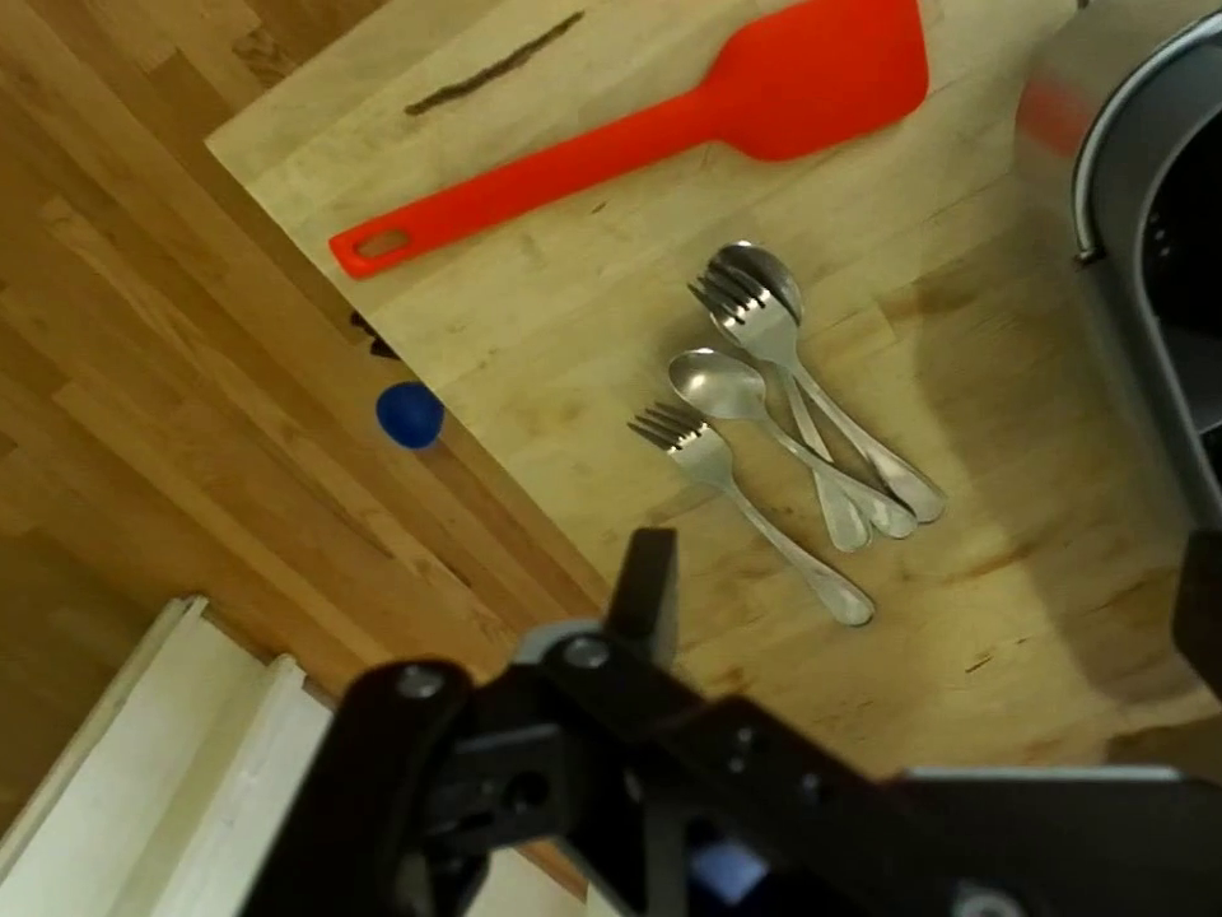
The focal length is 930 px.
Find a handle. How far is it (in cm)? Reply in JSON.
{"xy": [658, 131], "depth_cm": 37.9}
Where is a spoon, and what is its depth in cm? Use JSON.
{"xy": [716, 380], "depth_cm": 43.6}
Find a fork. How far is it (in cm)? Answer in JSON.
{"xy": [675, 431], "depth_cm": 46.1}
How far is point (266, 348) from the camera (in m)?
1.411
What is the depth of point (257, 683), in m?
1.709
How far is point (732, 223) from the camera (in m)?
0.409
